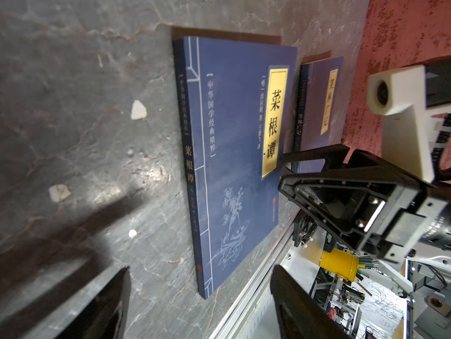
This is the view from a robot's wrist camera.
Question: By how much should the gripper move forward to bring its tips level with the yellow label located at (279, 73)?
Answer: Around 12.0 cm.

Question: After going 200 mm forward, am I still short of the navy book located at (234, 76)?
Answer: No.

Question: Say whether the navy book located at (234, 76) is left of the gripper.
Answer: No.

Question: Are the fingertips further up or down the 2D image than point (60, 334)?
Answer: Up.

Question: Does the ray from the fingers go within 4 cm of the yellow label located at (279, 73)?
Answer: No.

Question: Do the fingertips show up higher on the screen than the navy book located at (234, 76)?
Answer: No.

